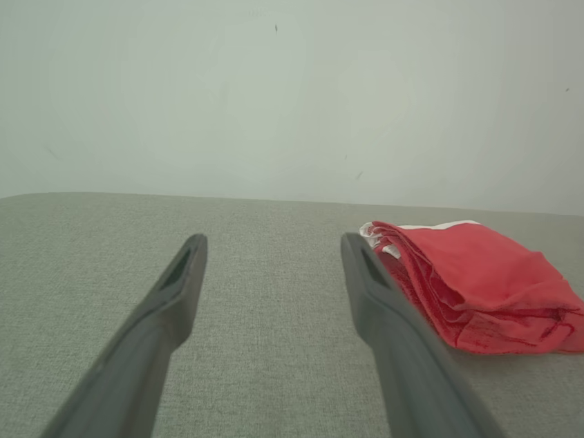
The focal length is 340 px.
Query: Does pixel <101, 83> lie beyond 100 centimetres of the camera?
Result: no
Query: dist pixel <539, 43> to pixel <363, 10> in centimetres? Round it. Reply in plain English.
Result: The Euclidean distance from pixel <539, 43> to pixel <363, 10> measures 34 centimetres.
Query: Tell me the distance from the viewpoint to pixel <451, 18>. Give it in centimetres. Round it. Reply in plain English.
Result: Pixel <451, 18> sits 60 centimetres from the camera.
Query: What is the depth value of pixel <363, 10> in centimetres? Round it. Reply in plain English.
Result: The distance from the camera to pixel <363, 10> is 58 centimetres.
